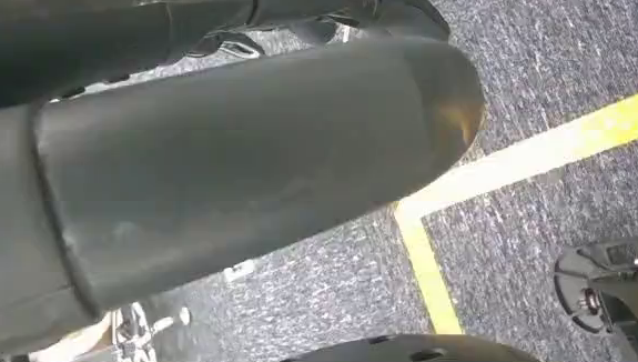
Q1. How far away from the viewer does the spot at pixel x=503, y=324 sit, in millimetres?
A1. About 574 millimetres

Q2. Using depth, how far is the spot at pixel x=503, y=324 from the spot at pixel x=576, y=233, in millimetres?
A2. About 144 millimetres

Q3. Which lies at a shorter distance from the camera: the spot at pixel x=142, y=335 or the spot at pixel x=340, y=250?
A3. The spot at pixel x=340, y=250

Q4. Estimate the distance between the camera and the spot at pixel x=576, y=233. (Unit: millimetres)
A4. About 508 millimetres

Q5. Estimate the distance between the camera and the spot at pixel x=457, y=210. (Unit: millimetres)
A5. About 595 millimetres

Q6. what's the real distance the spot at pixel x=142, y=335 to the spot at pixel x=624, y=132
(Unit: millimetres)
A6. About 1111 millimetres

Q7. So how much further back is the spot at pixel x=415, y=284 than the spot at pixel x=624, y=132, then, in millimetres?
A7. About 196 millimetres

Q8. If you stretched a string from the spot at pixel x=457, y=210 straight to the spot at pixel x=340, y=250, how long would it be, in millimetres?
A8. About 223 millimetres

